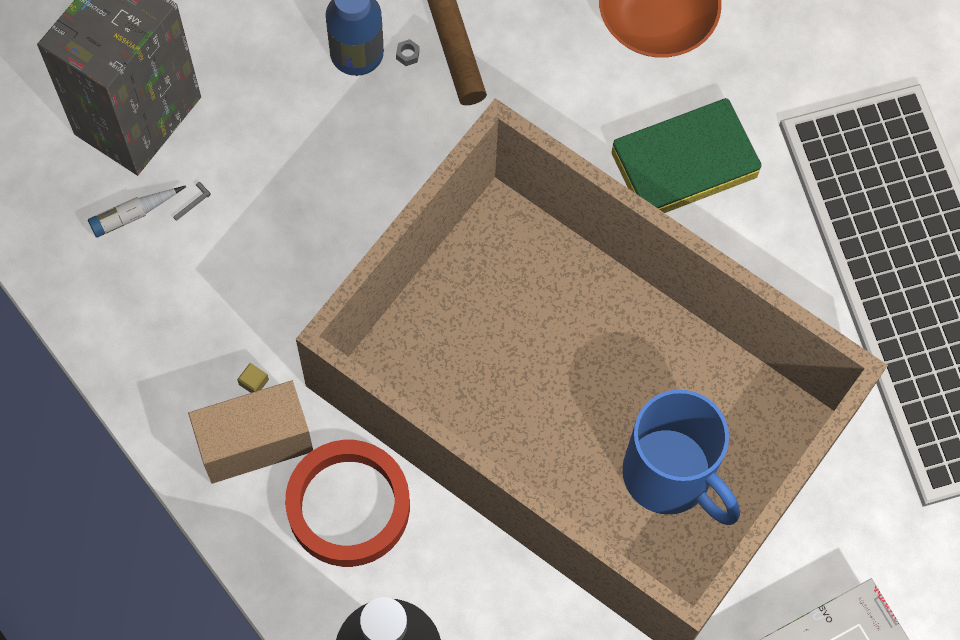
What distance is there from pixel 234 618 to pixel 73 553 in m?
0.23

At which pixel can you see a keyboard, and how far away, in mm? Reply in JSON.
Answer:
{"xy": [894, 261], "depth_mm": 1671}

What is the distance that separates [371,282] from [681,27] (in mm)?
400

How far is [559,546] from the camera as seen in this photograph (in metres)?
1.52

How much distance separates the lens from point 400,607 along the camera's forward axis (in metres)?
1.28

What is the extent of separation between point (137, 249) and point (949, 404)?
2.278 feet

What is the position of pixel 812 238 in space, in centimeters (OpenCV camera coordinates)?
(28.6, -7.0, 169.5)

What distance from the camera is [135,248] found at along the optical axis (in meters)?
1.68

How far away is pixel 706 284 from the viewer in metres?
1.60

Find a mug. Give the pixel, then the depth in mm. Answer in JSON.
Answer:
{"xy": [679, 450], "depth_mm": 1621}

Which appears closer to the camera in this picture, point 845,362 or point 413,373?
point 845,362

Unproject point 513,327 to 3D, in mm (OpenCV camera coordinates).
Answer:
(28, 6, 1659)

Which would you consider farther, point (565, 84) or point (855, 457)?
point (565, 84)

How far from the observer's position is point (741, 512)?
5.278ft

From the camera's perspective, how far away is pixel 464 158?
5.194 ft

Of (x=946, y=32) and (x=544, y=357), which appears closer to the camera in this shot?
(x=544, y=357)

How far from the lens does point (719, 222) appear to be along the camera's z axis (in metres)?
1.70

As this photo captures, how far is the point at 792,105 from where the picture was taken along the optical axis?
5.700 feet

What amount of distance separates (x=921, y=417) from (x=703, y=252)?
0.24 m
